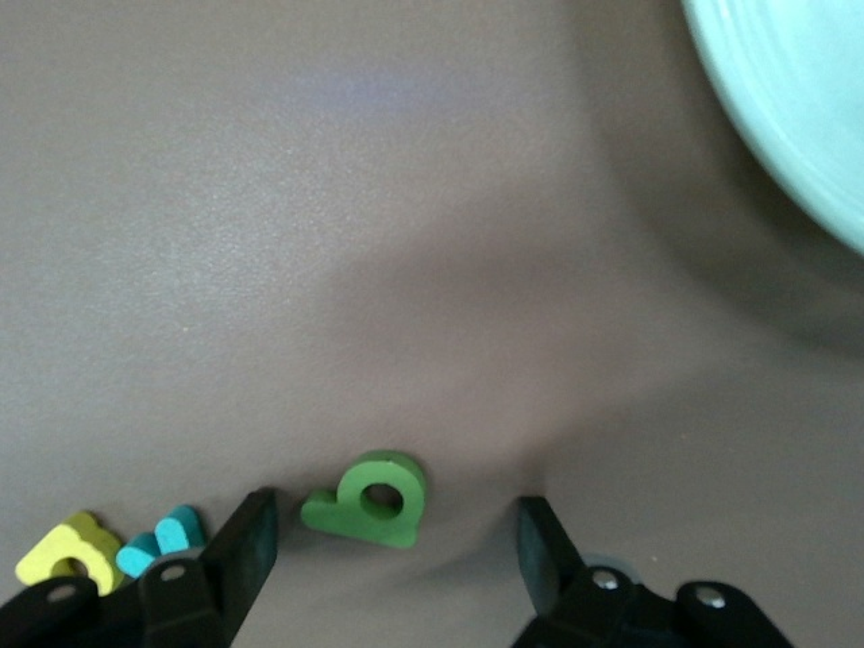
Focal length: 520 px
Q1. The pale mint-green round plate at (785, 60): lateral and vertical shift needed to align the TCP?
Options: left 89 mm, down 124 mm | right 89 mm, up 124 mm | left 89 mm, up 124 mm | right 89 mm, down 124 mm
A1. right 89 mm, up 124 mm

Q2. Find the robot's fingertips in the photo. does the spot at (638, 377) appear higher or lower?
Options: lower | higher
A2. higher

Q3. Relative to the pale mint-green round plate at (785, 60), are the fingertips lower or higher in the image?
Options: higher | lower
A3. lower

